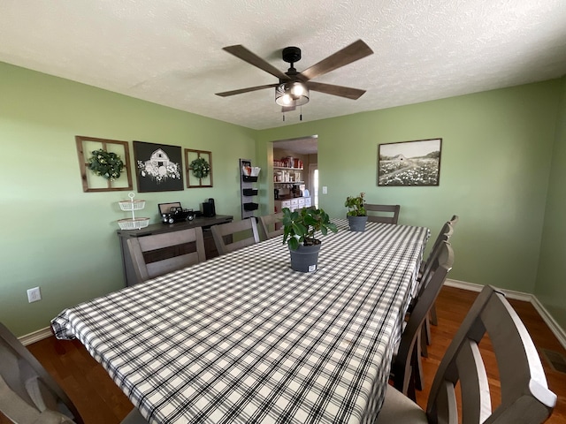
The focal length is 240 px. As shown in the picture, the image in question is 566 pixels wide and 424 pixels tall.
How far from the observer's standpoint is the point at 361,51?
4.00 feet

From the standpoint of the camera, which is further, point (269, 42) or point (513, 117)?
point (513, 117)

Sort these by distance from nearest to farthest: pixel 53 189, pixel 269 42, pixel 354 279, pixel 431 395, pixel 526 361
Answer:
pixel 526 361 < pixel 431 395 < pixel 354 279 < pixel 269 42 < pixel 53 189

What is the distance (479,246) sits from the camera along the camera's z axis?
2621 mm

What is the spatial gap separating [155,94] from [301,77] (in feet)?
5.58

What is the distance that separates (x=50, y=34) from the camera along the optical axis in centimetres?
146

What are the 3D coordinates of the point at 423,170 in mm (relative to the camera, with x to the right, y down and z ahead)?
(1675, -491, 2811)

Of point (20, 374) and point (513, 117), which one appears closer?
point (20, 374)

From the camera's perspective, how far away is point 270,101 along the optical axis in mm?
2648

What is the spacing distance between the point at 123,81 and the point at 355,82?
2.12 metres

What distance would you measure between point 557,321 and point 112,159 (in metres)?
4.15

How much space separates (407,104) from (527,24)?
1438 millimetres

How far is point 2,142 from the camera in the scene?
5.82 ft

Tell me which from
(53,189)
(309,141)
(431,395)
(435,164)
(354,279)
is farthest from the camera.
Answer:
(309,141)

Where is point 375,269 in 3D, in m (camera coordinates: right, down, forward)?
(0.48, 0.30, 1.23)

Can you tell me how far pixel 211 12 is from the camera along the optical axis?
1.29m

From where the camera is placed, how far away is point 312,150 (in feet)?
20.8

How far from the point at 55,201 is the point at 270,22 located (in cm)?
224

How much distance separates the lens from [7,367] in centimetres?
51

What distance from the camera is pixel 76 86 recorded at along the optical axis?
2096mm

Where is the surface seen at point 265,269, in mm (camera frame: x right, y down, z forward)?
(-92, 309, 1253)

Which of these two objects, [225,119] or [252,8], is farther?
[225,119]

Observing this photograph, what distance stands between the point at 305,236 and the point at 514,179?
2.57 meters
